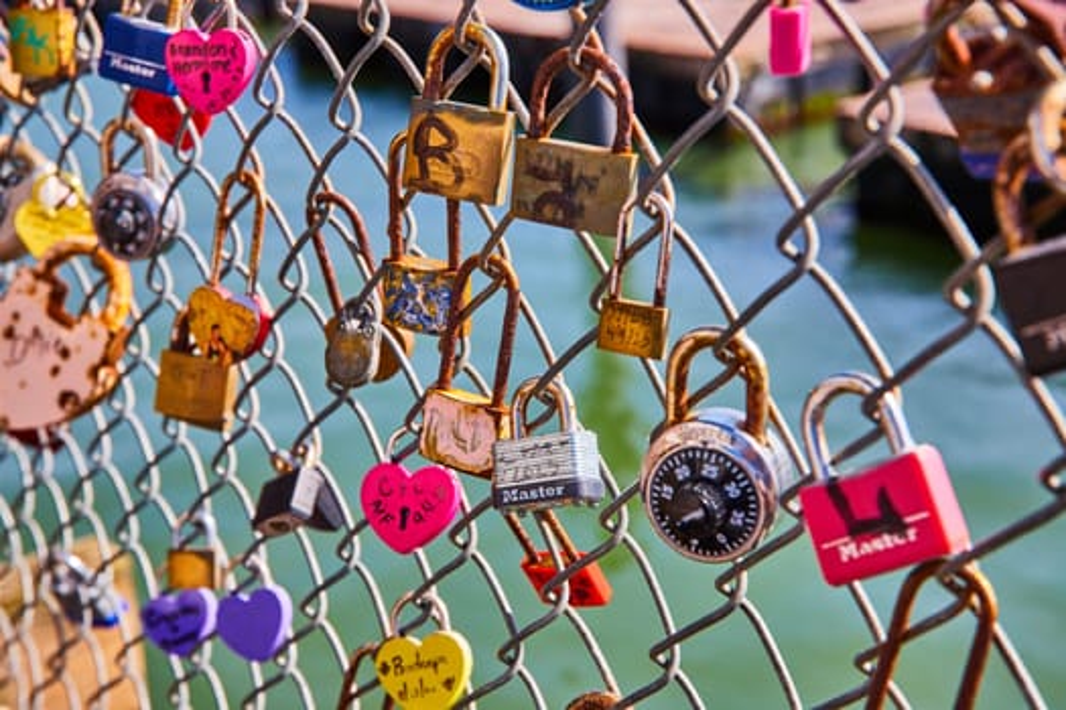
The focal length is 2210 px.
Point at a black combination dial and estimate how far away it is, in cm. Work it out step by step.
Position in the image: (705, 504)
Edge pixels: (656, 465), (754, 542)
Size in the image = sqrt((754 - 656)**2 + (542 - 465)**2) = 125 px
Real size ~ 4.4 cm
Depth = focal length * real size / size in the image = 2210 * 4.4 / 125 = 77.8 cm
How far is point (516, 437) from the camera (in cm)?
85.8
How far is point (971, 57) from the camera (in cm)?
69.4
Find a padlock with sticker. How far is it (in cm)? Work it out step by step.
Position in the image: (876, 495)
Edge pixels: (829, 378), (904, 564)
Size in the image = sqrt((904 - 829)**2 + (564 - 378)**2) = 201 px
Real size ~ 6.6 cm
Depth = focal length * real size / size in the image = 2210 * 6.6 / 201 = 72.6 cm
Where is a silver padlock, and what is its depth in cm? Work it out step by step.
Position in the image: (132, 197)
Edge pixels: (126, 118), (139, 258)
Size in the image = sqrt((139 - 126)**2 + (258 - 118)**2) = 141 px
Real size ~ 6.7 cm
Depth = focal length * real size / size in the image = 2210 * 6.7 / 141 = 105.0 cm
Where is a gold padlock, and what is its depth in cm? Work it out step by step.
Position in the image: (461, 408)
Edge pixels: (457, 469), (494, 254)
Size in the image = sqrt((494 - 457)**2 + (469 - 254)**2) = 218 px
Real size ~ 8.6 cm
Depth = focal length * real size / size in the image = 2210 * 8.6 / 218 = 87.2 cm
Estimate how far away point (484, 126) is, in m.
0.81
